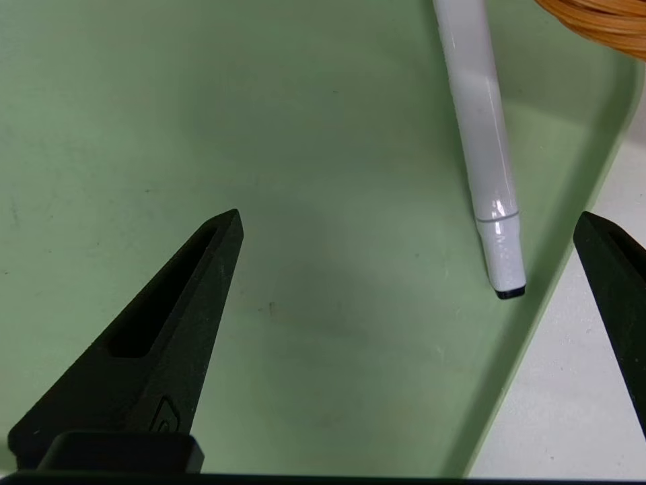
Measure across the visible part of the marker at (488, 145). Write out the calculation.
Physical size ≈ 1.5 cm
Edge pixels: (463, 150), (507, 142)
Apparent size = √((507 - 463)² + (150 - 142)²) = 45 px
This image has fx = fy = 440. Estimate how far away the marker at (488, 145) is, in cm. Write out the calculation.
Distance from the camera = focal length · physical size / apparent size = 440 · 1.5 / 45 = 14.7 cm
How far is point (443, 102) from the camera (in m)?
0.165
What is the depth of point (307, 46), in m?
0.160
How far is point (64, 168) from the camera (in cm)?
17.3
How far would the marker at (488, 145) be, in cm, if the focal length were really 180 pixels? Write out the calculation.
Distance from the camera = focal length · physical size / apparent size = 180 · 1.5 / 45 = 6.0 cm
